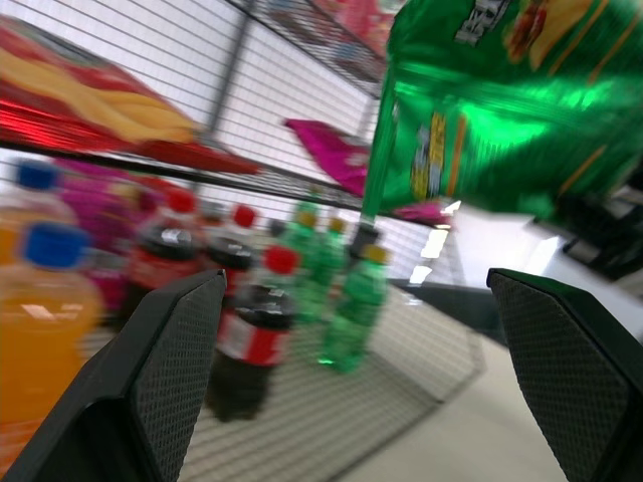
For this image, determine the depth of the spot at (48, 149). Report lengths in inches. About 5.6 in from the camera.
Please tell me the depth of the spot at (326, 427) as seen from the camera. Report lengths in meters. Estimated at 0.377 m.
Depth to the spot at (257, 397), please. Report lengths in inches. I'd estimate 13.3 in.
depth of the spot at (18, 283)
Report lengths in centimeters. Maybe 19.3 cm.
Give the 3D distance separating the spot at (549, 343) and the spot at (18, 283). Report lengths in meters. Roughly 0.225 m in a straight line.
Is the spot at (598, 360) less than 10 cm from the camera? yes
